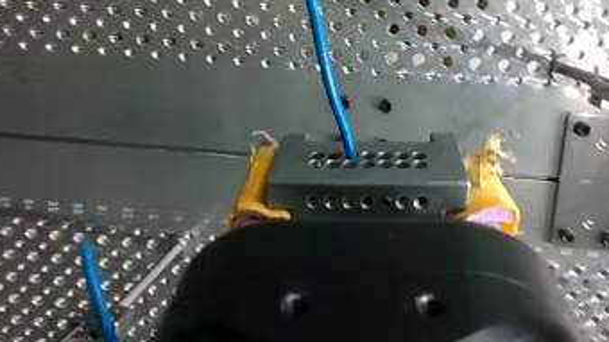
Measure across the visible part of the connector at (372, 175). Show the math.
True size ≈ 4.3 cm
Opposite edges: (269, 177), (466, 175)
Size in the image = sqrt((466 - 269)^2 + (177 - 175)^2) = 197 px
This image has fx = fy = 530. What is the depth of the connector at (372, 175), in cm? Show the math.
Depth = focal length * true size / size in the image = 530 * 4.3 / 197 = 11.6 cm
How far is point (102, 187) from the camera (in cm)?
42.0
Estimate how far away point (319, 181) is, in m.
0.116
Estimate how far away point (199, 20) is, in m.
0.386
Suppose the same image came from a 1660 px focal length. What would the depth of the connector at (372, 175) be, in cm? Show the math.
Depth = focal length * true size / size in the image = 1660 * 4.3 / 197 = 36.2 cm
